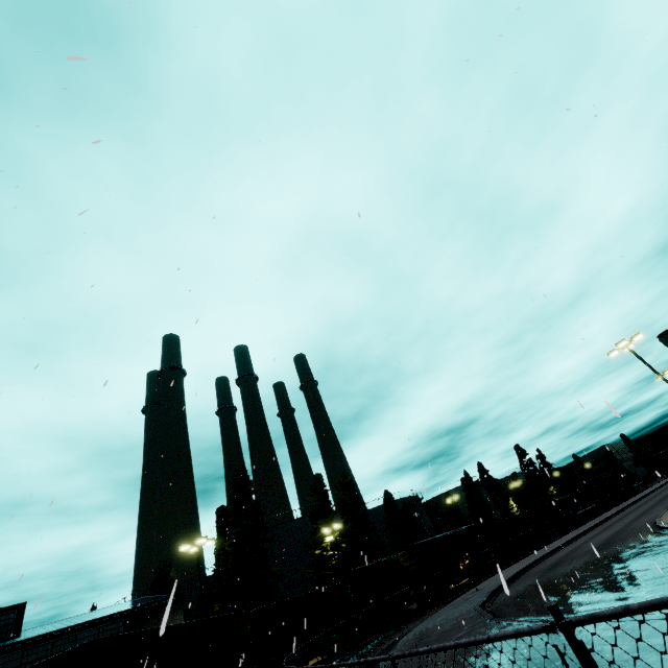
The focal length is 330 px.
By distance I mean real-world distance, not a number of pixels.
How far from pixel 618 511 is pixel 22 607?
67.9 meters

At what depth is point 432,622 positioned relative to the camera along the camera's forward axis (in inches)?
864

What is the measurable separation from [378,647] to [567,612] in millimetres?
15415

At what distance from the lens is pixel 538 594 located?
17.6 meters

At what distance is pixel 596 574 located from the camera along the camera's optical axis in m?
16.1

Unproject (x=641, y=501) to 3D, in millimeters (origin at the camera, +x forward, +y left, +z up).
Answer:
(51688, -47569, -25925)

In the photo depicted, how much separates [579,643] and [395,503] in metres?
57.5

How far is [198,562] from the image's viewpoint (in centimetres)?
2459

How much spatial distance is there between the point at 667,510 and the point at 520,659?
24956 mm

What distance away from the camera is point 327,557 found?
1460 inches

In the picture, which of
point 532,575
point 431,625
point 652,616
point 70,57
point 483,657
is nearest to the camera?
point 70,57

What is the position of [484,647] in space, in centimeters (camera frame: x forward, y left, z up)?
(1112, -502, -1045)

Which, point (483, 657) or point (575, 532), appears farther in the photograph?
point (575, 532)

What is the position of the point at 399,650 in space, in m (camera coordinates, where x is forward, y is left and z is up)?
(17.38, -3.39, -16.48)

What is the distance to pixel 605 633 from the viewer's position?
7922mm

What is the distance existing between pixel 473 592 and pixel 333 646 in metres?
12.5

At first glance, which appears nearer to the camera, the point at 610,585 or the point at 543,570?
the point at 610,585

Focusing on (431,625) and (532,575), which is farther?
(532,575)

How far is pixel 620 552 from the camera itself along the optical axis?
62.0 feet

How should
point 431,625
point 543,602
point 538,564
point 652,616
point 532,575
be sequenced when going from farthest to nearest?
point 538,564
point 532,575
point 431,625
point 543,602
point 652,616

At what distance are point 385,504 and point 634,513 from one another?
30.6 metres

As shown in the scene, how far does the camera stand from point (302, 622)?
77.0 feet

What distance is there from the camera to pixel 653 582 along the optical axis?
436 inches
